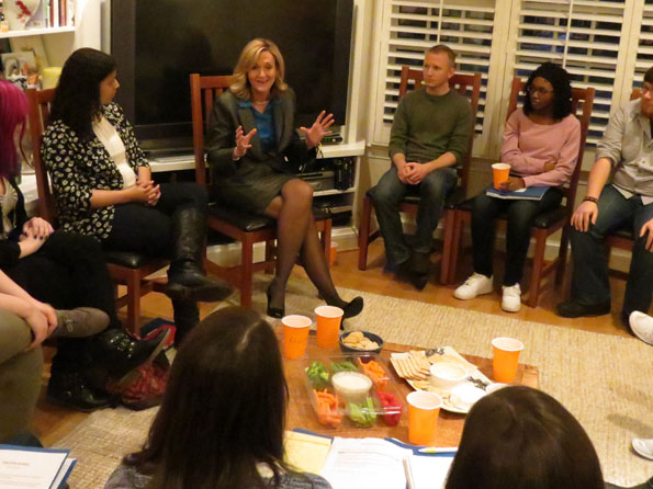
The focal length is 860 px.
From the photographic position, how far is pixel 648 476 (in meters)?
2.62

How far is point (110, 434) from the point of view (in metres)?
2.68

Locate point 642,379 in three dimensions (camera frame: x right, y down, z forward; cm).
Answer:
(119, 51, 326)

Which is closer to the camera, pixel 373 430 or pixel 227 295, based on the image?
pixel 373 430

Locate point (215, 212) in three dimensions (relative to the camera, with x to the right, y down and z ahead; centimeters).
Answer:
(-48, -14, 369)

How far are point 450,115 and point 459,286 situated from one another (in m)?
0.82

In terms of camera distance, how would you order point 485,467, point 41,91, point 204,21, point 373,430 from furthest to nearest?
1. point 204,21
2. point 41,91
3. point 373,430
4. point 485,467

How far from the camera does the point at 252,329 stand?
1302 mm

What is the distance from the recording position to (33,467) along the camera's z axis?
1768 mm

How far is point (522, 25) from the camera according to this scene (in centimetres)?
420

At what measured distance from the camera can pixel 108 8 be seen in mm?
3627

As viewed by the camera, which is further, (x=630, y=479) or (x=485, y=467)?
(x=630, y=479)

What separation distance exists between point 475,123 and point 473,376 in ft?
7.36

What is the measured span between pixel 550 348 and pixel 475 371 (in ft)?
4.00

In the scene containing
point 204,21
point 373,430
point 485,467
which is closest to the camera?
point 485,467

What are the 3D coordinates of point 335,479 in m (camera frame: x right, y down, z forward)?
(0.02, 0.50, 1.83)

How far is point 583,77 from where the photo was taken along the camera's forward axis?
4201 millimetres

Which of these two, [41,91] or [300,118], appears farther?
[300,118]

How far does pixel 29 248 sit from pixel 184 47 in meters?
1.45

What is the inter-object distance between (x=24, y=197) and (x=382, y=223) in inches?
65.5

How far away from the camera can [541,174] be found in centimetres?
394

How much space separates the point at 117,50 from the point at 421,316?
5.66 ft

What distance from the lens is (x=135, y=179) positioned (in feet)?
10.7
